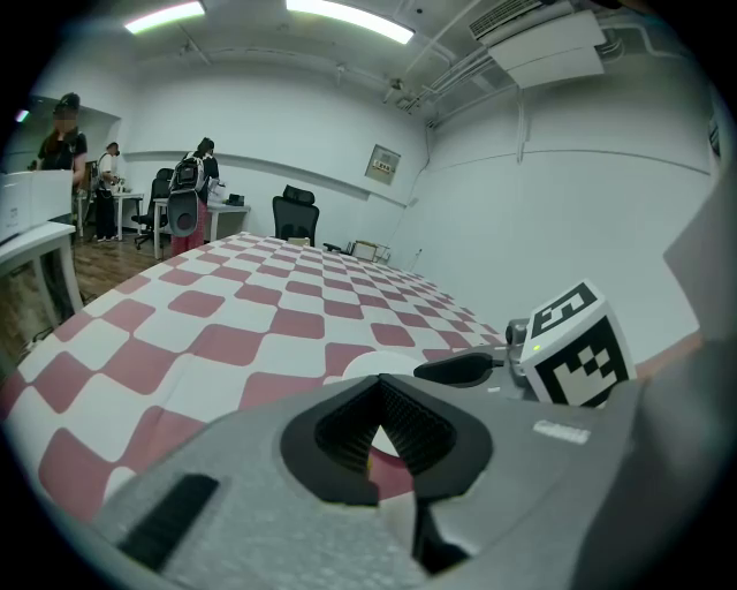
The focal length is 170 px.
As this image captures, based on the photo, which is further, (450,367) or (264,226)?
(264,226)

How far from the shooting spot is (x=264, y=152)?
181.1 centimetres

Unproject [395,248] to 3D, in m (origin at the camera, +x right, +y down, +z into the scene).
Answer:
(0.388, -0.755, 2.844)

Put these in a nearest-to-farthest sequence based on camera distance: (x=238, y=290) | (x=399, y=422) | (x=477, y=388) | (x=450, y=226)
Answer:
(x=399, y=422) < (x=477, y=388) < (x=238, y=290) < (x=450, y=226)

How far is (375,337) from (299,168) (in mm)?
2765

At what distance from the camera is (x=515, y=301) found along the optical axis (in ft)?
3.631

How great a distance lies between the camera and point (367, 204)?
101.55 inches

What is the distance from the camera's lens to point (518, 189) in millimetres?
1094

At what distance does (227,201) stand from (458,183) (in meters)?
2.892

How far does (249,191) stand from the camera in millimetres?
2045

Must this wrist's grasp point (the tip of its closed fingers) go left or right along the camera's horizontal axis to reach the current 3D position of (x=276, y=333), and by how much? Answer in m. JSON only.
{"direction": "left", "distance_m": 0.146}

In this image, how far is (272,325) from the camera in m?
0.241

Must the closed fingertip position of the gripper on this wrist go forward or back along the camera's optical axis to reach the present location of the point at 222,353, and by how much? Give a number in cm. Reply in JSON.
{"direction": "forward", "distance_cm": 5.2}

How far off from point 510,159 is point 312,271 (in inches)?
79.10

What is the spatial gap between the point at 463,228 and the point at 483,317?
0.943 metres

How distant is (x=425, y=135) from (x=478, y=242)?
2283 millimetres

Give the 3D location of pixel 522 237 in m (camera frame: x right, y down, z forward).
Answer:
(1.179, -0.436, 1.085)

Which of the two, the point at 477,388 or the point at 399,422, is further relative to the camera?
the point at 477,388

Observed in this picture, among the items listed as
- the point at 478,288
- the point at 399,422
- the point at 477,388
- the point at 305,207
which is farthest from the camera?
the point at 305,207

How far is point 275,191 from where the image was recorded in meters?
2.172

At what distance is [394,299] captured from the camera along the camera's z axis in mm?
523

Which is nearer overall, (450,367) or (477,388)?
(477,388)

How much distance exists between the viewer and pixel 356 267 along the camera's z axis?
70.9 centimetres

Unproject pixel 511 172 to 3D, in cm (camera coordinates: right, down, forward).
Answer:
(127.5, -110.9, 113.9)

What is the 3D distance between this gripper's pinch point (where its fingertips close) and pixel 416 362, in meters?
0.170

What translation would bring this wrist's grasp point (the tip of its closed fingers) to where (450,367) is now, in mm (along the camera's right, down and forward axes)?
(82, 31, 70)

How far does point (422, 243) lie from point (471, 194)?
881 mm
